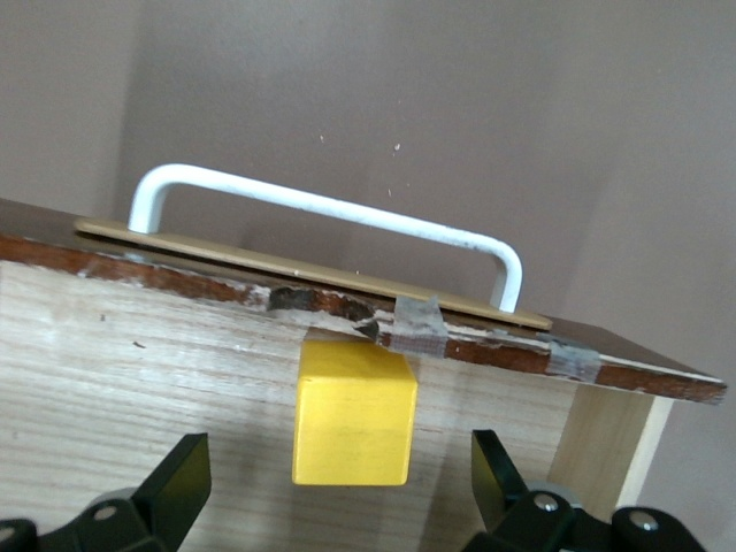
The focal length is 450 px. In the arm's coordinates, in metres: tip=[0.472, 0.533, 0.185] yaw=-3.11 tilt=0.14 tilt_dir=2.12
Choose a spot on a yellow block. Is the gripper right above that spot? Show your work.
Yellow block: pixel (353, 411)
Where the gripper would land: (340, 419)
Gap right in the image ≈ 0.006 m
Gap up in the image ≈ 0.003 m
Image right, in the arm's axes = (cos(yaw), sin(yaw)) = (cos(-3.11), sin(-3.11)) = (-1.000, -0.032)
Image up, in the arm's axes = (-sin(yaw), cos(yaw)) = (0.032, -1.000)
Move = gap right × image right + gap up × image up = 0.006 × (-1.000, -0.032) + 0.003 × (0.032, -1.000) = (-0.006, -0.003) m
Goal = tip + move = (0.472, 0.533) + (-0.006, -0.003) = (0.466, 0.530) m
Length of the move = √((-0.006)² + (-0.003)²) = 0.007 m
Lined up (within 0.02 m)? 0.007 < 0.02, so yes
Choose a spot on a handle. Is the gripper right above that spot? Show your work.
Handle: pixel (334, 207)
Where the gripper would land: (340, 419)
Gap right in the image ≈ 0.001 m
Gap up in the image ≈ 0.082 m
Image right, in the arm's axes = (cos(yaw), sin(yaw)) = (cos(-3.11), sin(-3.11)) = (-1.000, -0.032)
Image up, in the arm's axes = (-sin(yaw), cos(yaw)) = (0.032, -1.000)
Move = gap right × image right + gap up × image up = 0.001 × (-1.000, -0.032) + 0.082 × (0.032, -1.000) = (0.002, -0.082) m
Goal = tip + move = (0.472, 0.533) + (0.002, -0.082) = (0.474, 0.451) m
Length of the move = √(0.002² + (-0.082)²) = 0.082 m
Lined up (within 0.02 m)? 0.082 ≥ 0.02, so no
